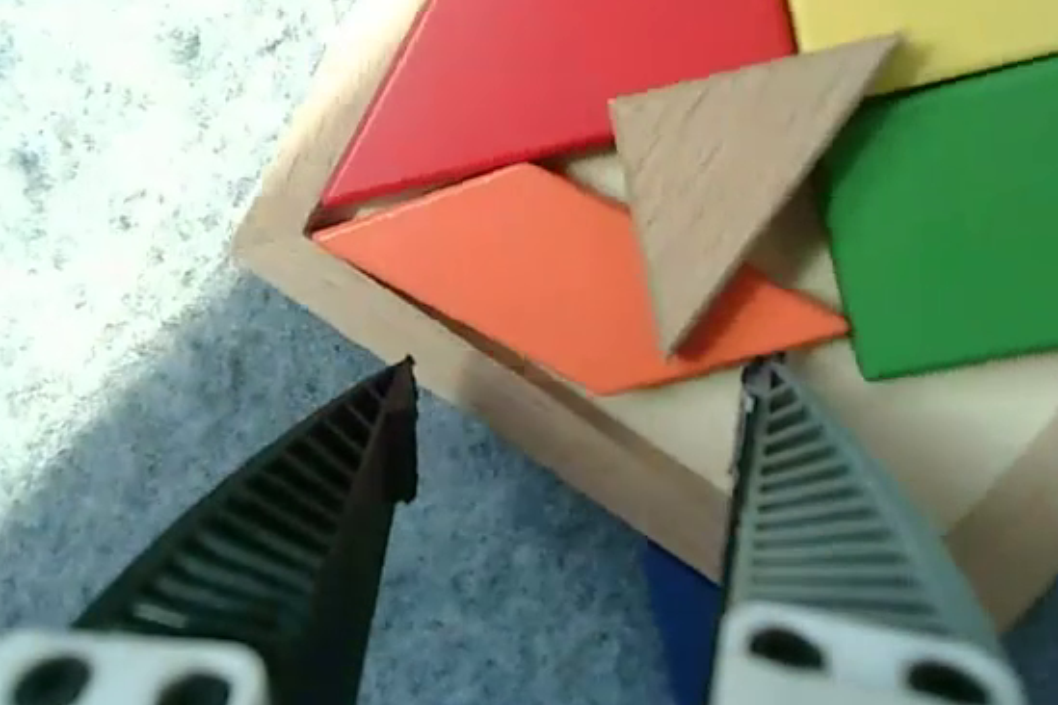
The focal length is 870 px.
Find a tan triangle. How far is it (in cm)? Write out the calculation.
Position in the image: (721, 147)
Opposite edges: (645, 93), (787, 199)
Apparent size = sqrt((787 - 645)^2 + (199 - 93)^2) = 177 px
Actual size: about 2.2 cm
Distance = focal length * actual size / apparent size = 870 * 2.2 / 177 = 10.8 cm
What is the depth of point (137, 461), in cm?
15.6
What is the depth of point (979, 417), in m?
0.12
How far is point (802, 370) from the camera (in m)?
0.12
